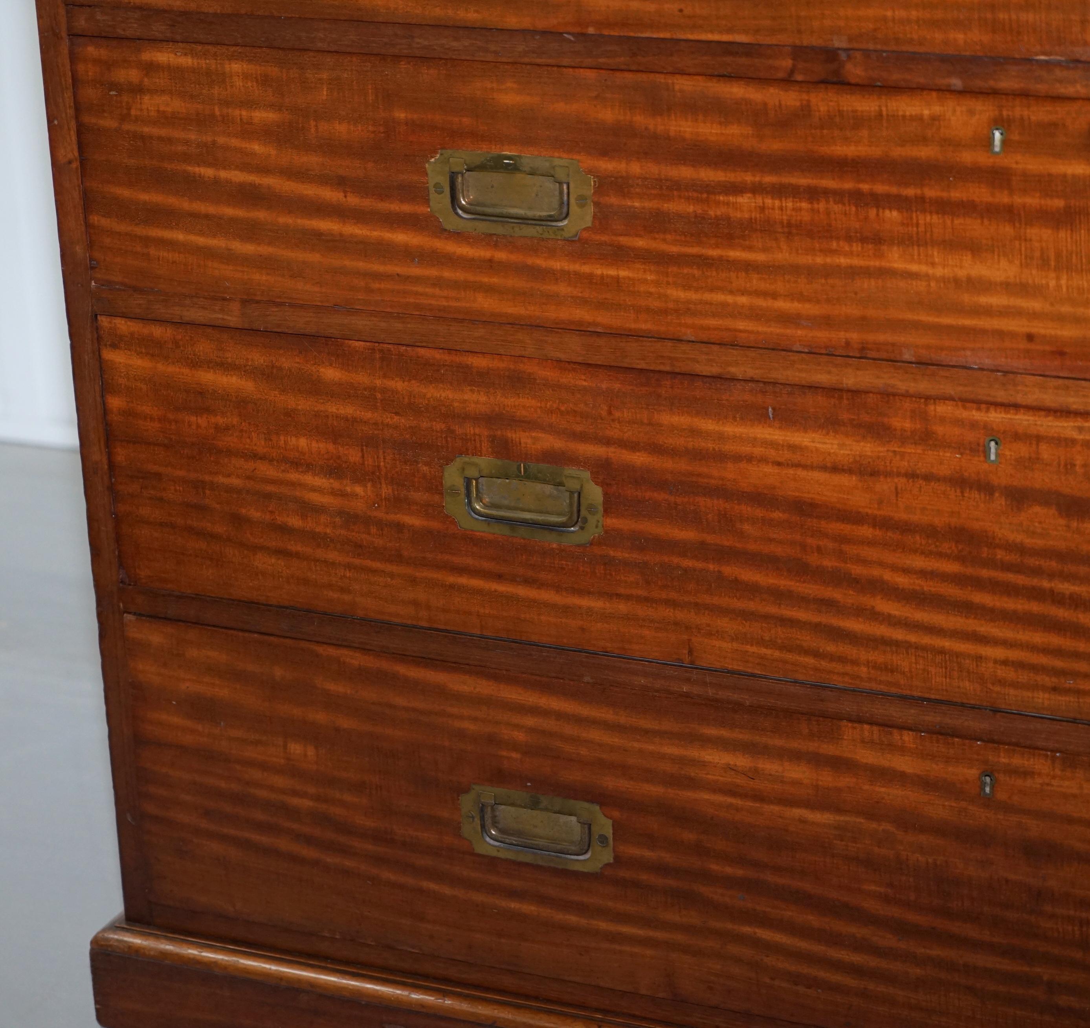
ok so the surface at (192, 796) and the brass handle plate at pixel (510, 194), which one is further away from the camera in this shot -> the surface at (192, 796)
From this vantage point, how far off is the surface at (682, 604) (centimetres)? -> 174.5 centimetres
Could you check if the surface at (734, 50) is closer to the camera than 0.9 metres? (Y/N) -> N
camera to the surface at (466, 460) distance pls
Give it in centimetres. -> 175.6 centimetres
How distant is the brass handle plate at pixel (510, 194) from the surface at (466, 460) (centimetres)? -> 19.5 centimetres
